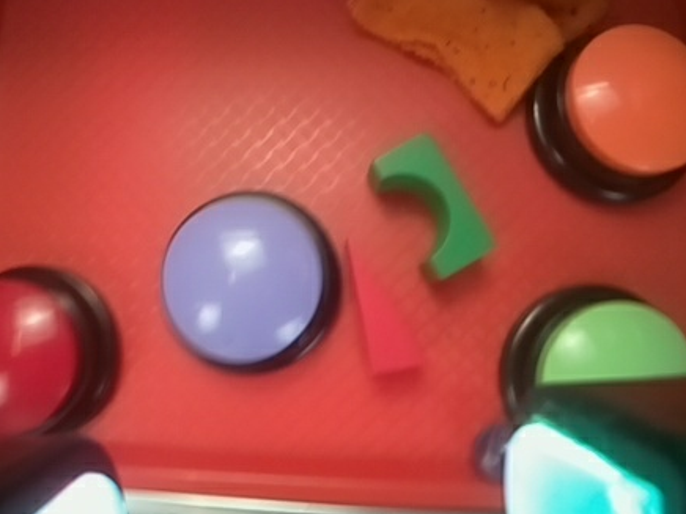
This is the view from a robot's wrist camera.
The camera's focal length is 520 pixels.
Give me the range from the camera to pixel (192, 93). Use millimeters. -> 269 millimeters or so.
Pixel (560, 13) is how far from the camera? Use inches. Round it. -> 10 inches, roughly.
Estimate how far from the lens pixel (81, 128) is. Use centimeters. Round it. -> The camera is 27 centimeters from pixel (81, 128).
